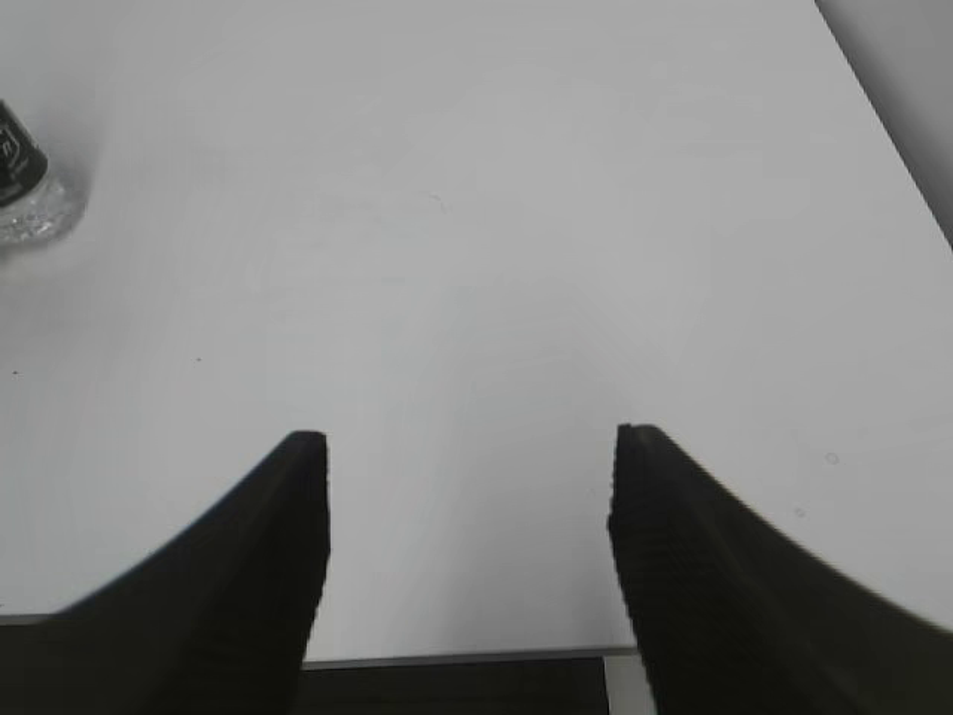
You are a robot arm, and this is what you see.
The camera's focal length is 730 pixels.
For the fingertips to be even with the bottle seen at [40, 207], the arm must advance 34.5cm.
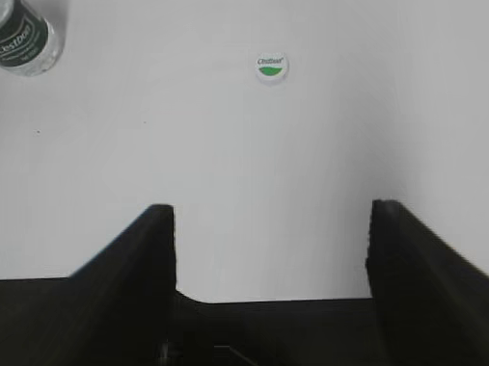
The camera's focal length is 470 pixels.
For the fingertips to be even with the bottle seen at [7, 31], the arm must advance 31.5cm.
